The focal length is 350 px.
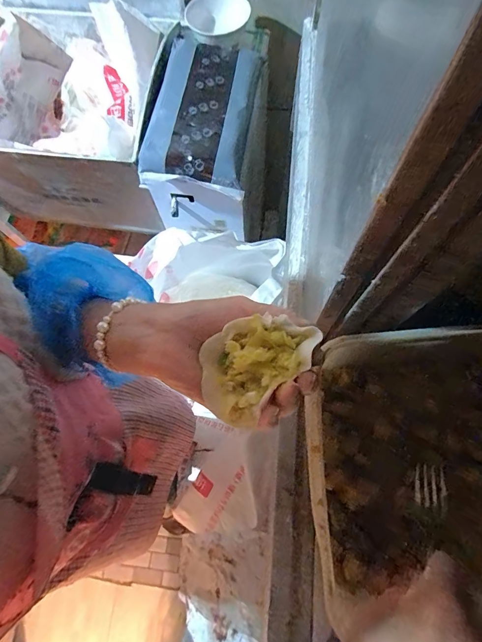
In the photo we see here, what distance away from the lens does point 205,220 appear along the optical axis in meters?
0.810

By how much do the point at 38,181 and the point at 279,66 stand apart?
2.173ft

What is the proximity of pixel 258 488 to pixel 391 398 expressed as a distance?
1.875 ft

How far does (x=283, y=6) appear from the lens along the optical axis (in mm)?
806

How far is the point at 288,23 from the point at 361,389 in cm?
91.8

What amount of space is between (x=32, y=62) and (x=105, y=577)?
4.958ft

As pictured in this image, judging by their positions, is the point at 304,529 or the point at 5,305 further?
the point at 304,529

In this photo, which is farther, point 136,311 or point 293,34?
point 293,34

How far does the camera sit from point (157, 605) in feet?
3.806

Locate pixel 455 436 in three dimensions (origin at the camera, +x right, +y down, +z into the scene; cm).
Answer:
(20.3, 10.9, 33.2)

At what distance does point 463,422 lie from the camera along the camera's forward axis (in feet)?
1.104

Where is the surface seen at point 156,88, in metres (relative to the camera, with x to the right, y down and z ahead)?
(-0.170, -0.468, 0.706)

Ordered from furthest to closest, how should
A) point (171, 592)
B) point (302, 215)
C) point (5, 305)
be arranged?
point (171, 592) → point (302, 215) → point (5, 305)

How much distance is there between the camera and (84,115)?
868 millimetres

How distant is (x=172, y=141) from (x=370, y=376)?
0.548 meters

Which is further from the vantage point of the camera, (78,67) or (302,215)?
(78,67)

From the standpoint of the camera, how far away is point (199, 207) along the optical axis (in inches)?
30.35

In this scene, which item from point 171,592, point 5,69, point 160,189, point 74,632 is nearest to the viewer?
point 160,189

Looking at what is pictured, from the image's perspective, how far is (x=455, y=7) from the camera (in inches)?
19.37

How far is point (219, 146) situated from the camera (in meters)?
0.632

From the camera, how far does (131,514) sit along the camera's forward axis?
0.659 metres

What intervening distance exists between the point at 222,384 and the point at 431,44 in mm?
684

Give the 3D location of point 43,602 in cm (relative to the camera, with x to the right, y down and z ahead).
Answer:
(-62.7, 89.3, 111.2)
